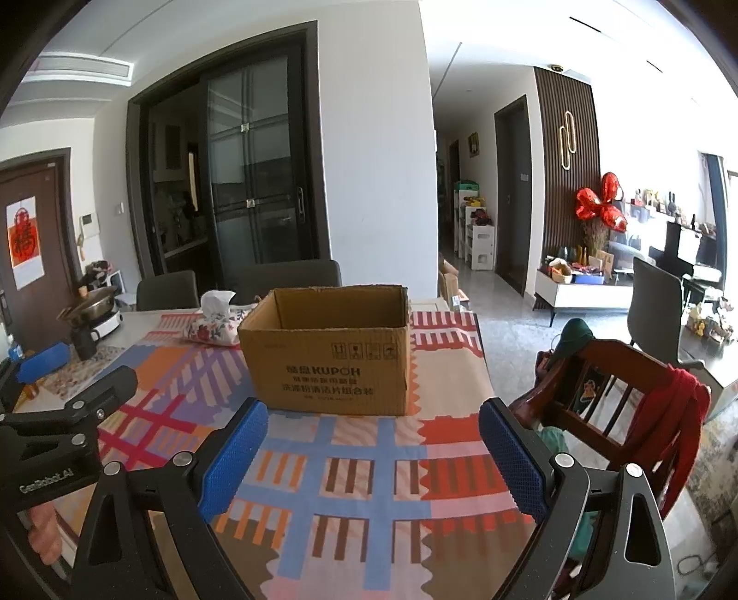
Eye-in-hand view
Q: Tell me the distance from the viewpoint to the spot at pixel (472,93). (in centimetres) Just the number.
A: 253.2
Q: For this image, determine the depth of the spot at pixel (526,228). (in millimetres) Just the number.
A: 2568
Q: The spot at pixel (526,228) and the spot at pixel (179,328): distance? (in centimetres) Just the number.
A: 302.4
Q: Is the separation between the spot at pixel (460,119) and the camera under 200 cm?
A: No
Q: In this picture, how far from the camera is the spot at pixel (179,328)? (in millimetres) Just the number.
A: 712
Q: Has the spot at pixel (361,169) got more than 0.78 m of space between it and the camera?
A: Yes
